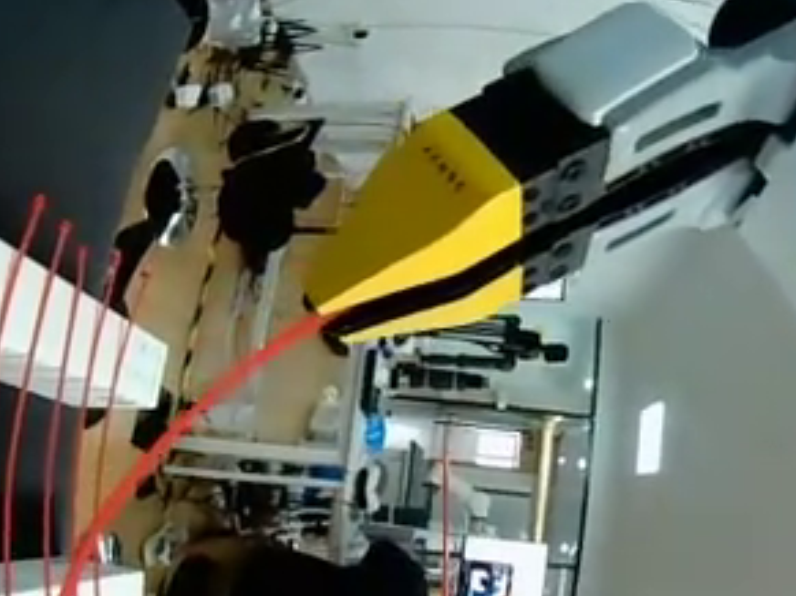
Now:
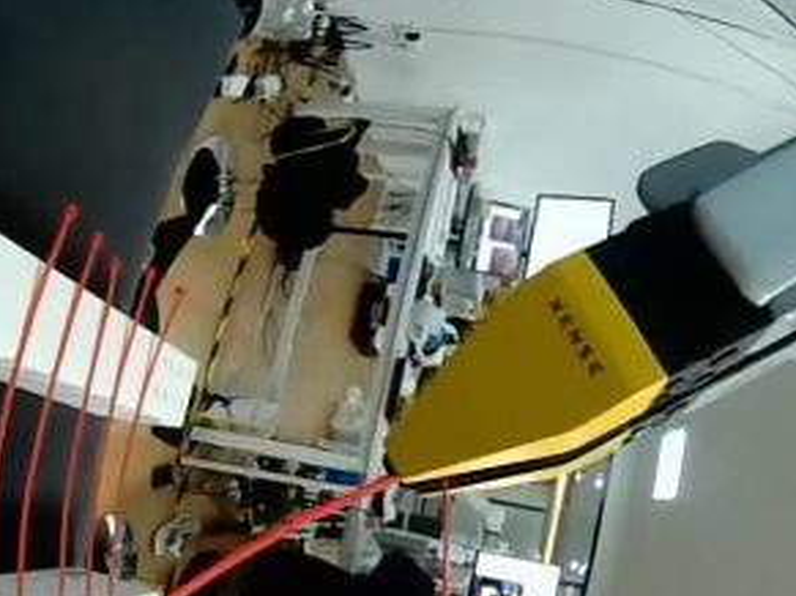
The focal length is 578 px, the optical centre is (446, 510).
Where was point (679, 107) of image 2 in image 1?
hidden
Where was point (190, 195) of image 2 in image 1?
[151, 204]
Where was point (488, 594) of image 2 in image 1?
[478, 577]
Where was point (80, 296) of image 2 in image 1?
[52, 282]
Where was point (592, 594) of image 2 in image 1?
[584, 575]
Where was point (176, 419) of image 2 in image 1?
[150, 401]
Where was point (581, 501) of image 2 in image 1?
[566, 484]
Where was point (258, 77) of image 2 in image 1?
[211, 86]
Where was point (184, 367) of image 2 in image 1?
[153, 348]
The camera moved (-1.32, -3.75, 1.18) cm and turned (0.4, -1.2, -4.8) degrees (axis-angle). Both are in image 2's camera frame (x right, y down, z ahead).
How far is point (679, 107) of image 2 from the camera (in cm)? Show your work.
In image 1: hidden, so can't triangulate
Depth ≈ 222.4 cm
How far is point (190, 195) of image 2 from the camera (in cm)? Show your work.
In image 1: (151, 204)
Lens distortion: too large to triangulate
Depth ≈ 161.9 cm
